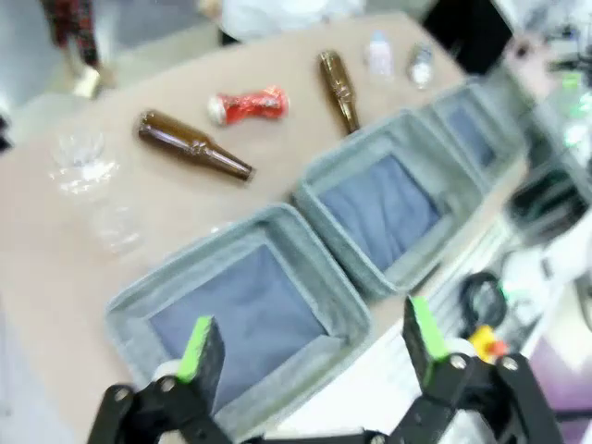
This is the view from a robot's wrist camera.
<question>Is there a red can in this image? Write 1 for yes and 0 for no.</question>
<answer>1</answer>
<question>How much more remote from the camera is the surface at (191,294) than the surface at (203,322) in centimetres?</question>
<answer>31.0 cm</answer>
